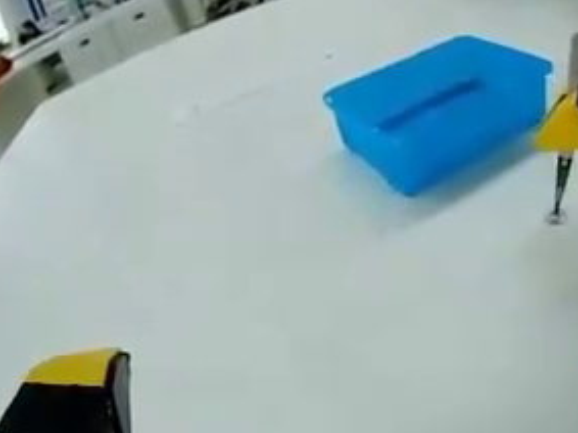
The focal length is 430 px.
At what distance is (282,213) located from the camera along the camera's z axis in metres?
0.347

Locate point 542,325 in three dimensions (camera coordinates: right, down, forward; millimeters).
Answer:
(131, 64, 198)

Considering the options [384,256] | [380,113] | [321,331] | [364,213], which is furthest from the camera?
[380,113]

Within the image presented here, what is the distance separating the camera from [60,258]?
40.7 centimetres

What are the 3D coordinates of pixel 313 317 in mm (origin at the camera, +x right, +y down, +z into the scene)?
(14, 62, 260)

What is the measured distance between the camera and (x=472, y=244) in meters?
0.257

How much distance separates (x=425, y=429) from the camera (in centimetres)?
18.5

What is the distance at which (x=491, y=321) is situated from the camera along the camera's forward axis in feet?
0.701

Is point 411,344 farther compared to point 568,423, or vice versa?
point 411,344

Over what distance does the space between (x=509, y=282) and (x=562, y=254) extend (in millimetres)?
40

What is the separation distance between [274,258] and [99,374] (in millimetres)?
221

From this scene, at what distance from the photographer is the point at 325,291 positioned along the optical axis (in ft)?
0.896

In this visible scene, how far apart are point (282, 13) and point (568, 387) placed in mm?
885

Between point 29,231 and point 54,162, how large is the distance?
19.2 centimetres

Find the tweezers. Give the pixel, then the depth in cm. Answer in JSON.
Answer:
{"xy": [562, 182], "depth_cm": 22.8}

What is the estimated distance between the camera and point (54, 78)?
336.6 cm

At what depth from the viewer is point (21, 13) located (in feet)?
15.078

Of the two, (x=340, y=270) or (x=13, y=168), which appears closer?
(x=340, y=270)
